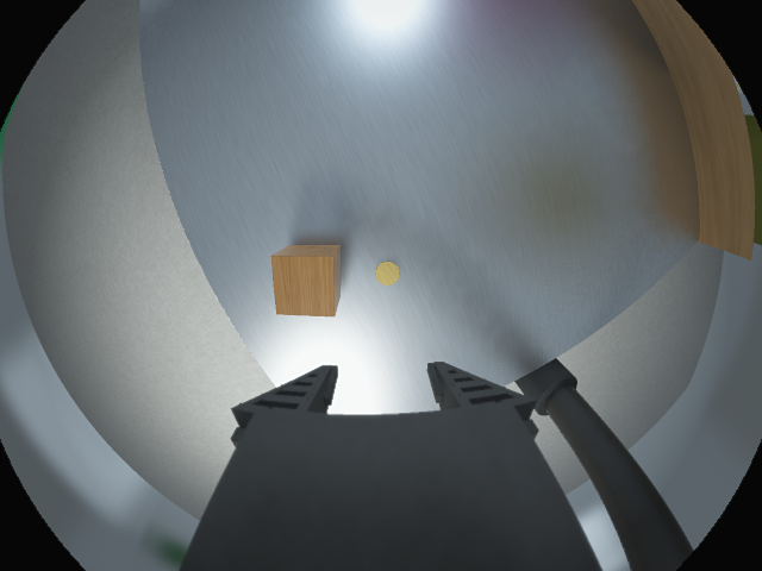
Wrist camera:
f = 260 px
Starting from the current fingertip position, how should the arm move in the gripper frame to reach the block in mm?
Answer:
left: 61 mm / up: 7 mm / forward: 114 mm
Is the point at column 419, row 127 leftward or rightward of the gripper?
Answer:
right
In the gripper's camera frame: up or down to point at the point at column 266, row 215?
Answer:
up
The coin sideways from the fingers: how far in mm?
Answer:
right: 7 mm
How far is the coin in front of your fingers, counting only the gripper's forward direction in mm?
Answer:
170 mm
